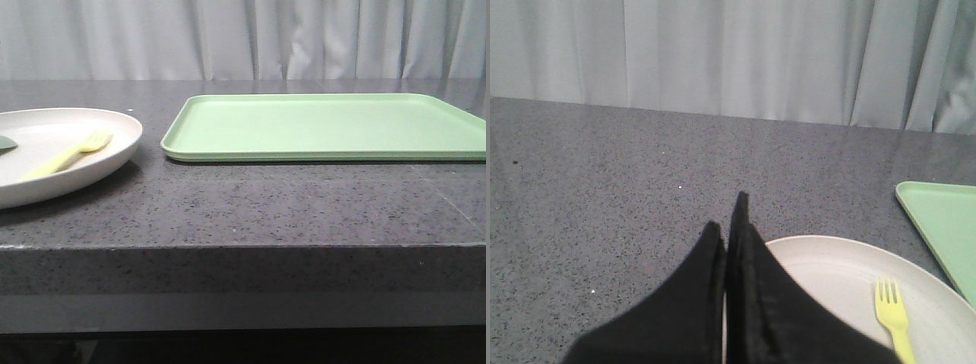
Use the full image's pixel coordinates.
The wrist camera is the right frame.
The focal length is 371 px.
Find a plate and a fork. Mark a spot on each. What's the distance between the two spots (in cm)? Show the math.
Plate: pixel (832, 273), depth ≈ 36.8 cm
Fork: pixel (892, 311), depth ≈ 33.0 cm
Difference across the image ≈ 4.8 cm
Depth difference = 36.8 - 33.0 = 3.8 cm
Straight-line distance = sqrt(difference across the image^2 + depth difference^2) = sqrt(4.8^2 + 3.8^2) = 6.1 cm
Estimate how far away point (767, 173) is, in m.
0.547
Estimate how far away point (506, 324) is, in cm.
30.0
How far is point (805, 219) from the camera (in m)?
0.452
